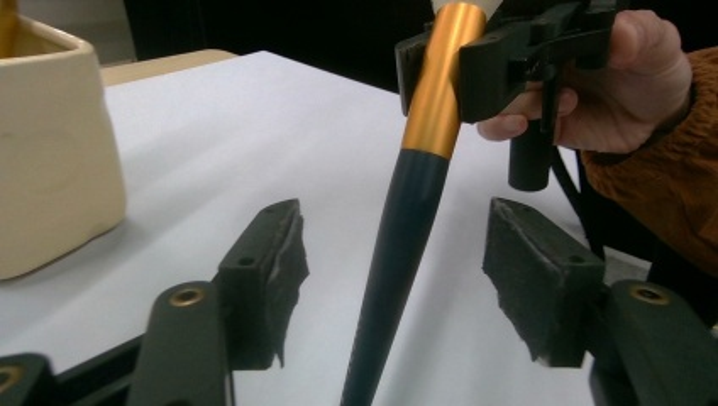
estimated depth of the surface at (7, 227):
16.8cm
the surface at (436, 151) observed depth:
11.2cm
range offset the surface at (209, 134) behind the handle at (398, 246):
23.3cm
